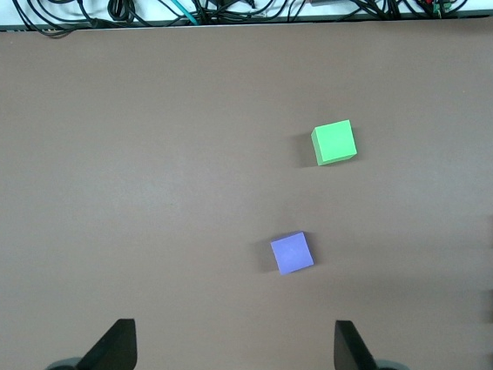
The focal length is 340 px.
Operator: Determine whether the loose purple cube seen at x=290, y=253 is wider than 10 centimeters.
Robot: no
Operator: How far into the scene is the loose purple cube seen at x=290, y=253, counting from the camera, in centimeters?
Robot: 58.6 centimeters
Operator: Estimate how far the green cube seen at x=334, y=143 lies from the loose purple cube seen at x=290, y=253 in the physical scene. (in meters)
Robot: 0.205 meters
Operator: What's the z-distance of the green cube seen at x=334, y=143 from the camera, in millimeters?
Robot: 580 millimeters
